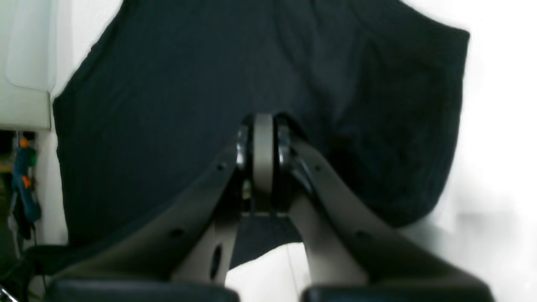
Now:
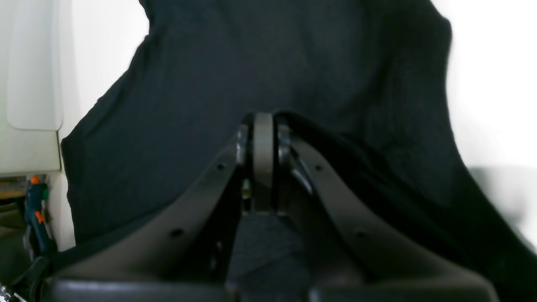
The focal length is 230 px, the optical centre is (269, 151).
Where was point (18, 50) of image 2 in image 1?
[19, 13]
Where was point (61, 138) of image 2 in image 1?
[52, 98]
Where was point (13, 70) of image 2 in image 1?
[12, 30]
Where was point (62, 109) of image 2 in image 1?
[56, 70]
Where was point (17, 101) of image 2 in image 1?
[14, 58]
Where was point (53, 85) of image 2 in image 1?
[49, 48]
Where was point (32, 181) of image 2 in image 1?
[22, 144]
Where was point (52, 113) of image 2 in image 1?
[47, 73]
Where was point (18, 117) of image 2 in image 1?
[14, 73]
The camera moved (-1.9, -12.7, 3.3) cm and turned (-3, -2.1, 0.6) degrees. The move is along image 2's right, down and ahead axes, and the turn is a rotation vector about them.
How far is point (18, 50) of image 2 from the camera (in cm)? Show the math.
In image 1: (19, 13)
Lens distortion: too large to triangulate
Estimated depth: about 51.2 cm
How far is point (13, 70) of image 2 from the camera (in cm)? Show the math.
In image 1: (12, 30)
Lens distortion: too large to triangulate
Estimated depth: about 50.3 cm
